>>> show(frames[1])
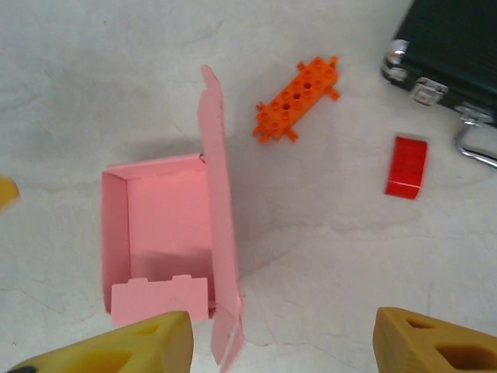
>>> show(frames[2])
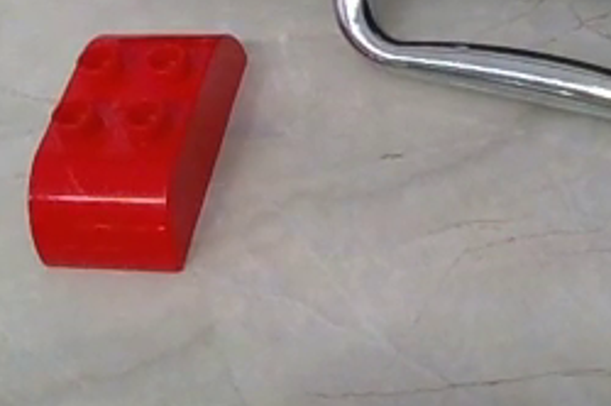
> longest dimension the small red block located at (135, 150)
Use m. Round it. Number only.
0.05
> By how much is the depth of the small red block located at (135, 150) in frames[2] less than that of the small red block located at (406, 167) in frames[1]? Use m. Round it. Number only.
0.14
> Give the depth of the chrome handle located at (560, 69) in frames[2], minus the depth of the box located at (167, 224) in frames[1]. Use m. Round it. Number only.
-0.17
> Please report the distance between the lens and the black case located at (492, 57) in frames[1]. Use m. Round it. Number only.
0.30
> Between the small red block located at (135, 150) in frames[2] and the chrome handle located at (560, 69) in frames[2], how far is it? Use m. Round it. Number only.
0.09
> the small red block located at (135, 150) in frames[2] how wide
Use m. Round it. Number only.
0.04
